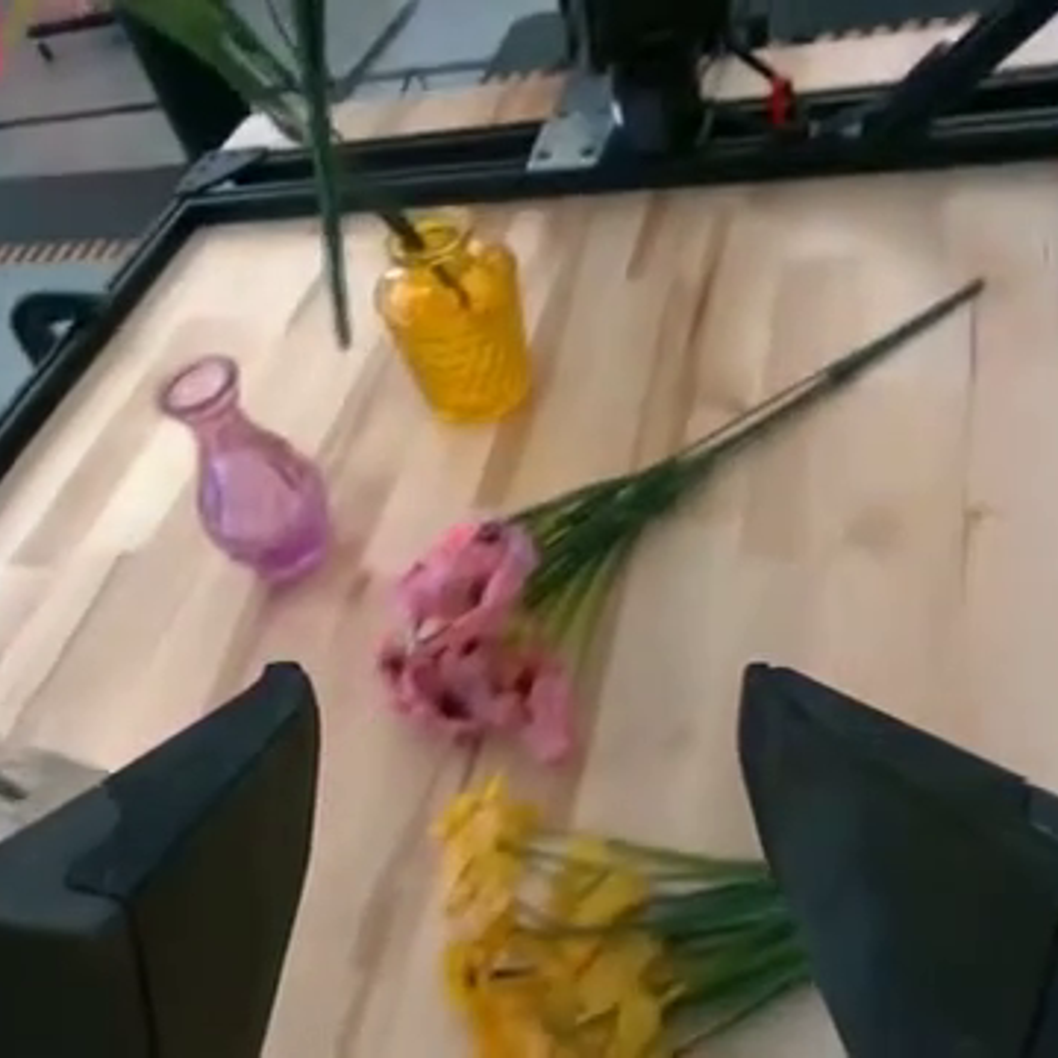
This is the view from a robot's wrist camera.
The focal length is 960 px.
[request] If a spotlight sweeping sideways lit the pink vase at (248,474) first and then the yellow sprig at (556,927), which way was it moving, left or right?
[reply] right
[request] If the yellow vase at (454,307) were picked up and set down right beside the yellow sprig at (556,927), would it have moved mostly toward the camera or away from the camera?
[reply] toward the camera
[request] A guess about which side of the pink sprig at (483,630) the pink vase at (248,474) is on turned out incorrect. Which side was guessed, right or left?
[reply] right
